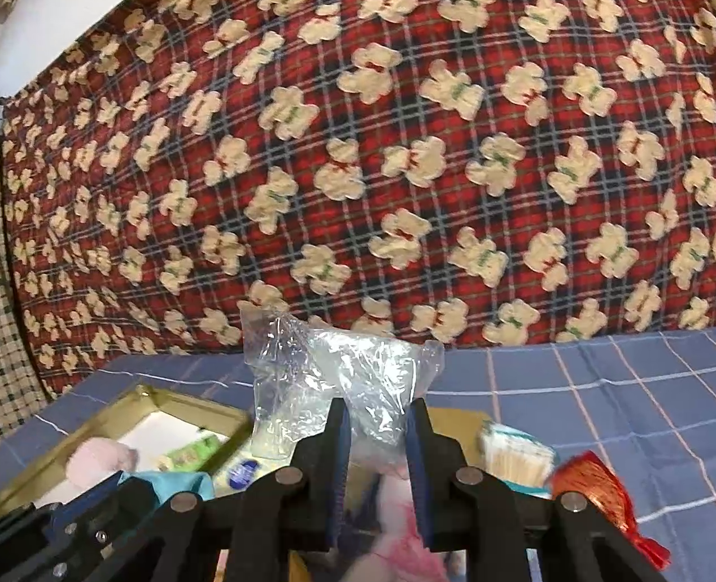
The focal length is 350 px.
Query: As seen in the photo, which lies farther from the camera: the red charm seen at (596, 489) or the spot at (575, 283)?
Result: spot at (575, 283)
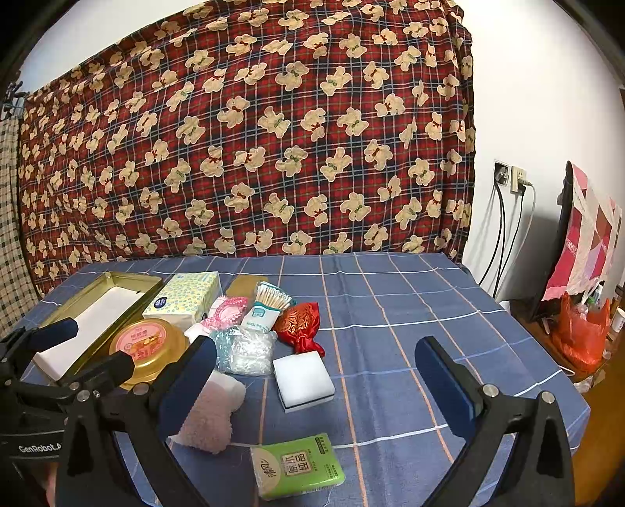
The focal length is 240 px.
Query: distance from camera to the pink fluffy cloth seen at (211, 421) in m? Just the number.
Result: 0.161
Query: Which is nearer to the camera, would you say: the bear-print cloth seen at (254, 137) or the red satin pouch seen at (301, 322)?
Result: red satin pouch
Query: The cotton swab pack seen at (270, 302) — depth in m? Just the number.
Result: 0.335
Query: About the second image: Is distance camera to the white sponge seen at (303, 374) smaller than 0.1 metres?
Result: No
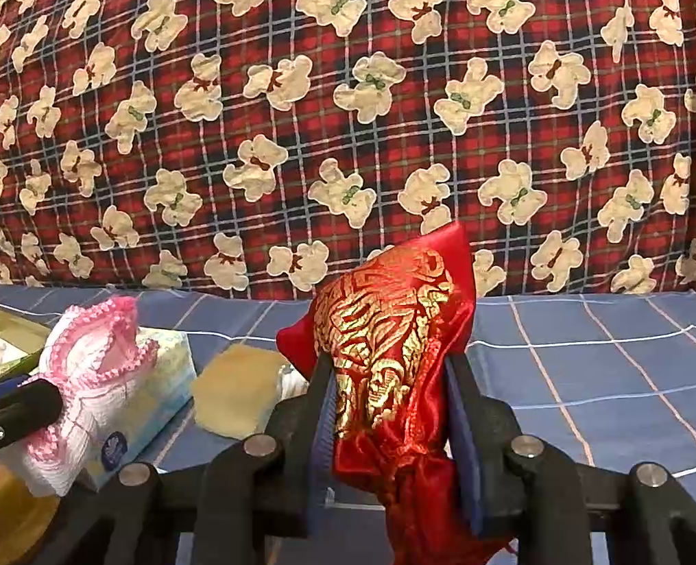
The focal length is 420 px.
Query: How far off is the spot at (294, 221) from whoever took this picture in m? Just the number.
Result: 0.465
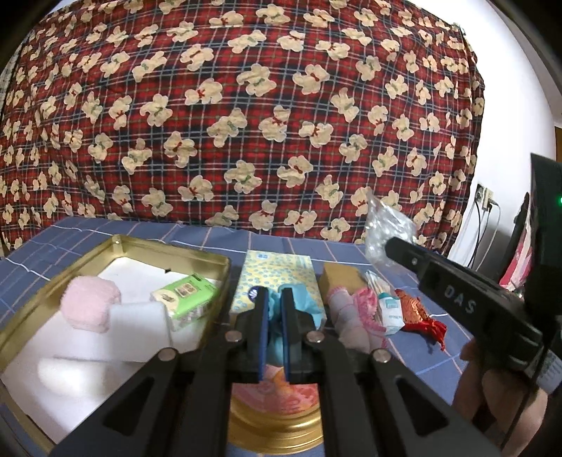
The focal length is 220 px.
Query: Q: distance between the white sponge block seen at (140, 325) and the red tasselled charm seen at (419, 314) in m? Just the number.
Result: 0.344
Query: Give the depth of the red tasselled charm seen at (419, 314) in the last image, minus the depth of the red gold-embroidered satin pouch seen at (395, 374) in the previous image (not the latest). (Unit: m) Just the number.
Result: 0.146
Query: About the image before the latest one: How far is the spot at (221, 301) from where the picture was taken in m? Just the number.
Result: 0.482
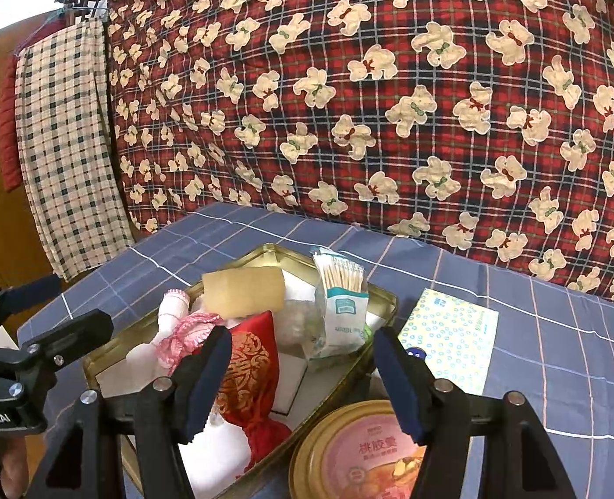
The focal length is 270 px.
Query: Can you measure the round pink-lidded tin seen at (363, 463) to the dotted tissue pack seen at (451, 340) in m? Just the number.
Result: 0.130
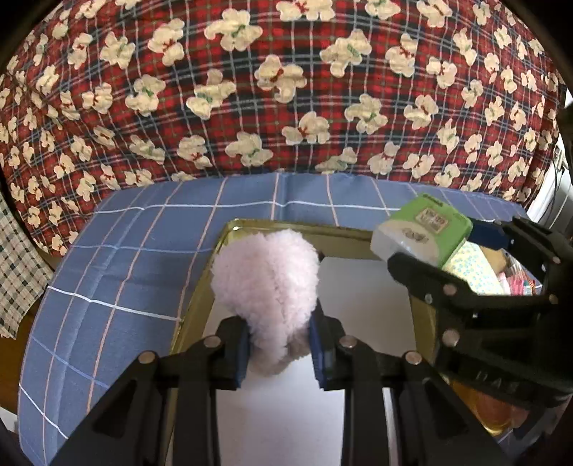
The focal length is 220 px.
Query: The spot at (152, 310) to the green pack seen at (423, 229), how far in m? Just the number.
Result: 0.249
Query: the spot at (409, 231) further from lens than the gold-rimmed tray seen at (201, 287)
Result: No
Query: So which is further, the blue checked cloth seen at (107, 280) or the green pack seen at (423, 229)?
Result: blue checked cloth
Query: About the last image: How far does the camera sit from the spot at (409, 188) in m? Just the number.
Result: 0.363
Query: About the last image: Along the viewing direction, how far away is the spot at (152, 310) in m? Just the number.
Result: 0.195
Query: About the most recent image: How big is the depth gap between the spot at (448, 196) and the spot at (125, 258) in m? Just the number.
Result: 0.114
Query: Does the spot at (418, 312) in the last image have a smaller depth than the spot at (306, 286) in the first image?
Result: Yes
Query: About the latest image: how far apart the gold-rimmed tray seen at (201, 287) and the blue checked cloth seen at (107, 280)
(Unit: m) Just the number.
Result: 0.170
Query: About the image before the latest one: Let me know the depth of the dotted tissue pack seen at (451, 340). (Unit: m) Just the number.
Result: 0.201
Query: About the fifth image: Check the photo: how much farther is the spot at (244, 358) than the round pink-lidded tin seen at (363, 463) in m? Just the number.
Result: 0.058
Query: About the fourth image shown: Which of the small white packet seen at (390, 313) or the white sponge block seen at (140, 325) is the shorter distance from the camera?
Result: white sponge block
